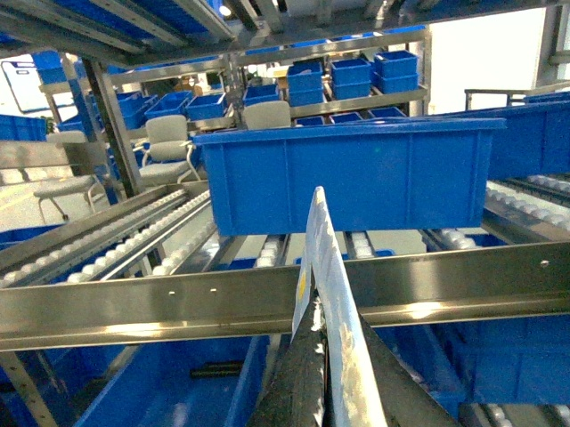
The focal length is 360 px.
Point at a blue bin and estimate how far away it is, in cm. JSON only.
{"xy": [297, 159], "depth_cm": 57.3}
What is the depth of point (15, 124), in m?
1.099
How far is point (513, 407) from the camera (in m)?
0.895
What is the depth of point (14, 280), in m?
0.655
